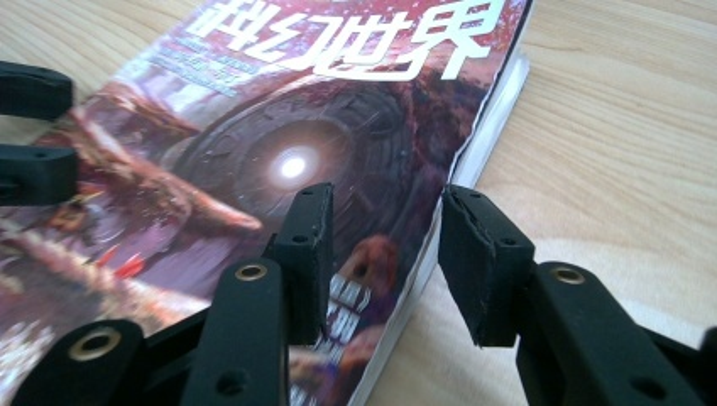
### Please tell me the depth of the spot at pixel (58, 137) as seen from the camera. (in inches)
6.9

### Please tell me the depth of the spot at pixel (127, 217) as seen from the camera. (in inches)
5.9

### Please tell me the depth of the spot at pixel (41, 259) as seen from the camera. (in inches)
5.6

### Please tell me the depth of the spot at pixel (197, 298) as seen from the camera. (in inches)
5.1

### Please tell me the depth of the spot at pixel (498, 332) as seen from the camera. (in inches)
3.0

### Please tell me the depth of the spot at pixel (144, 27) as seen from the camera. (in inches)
8.6

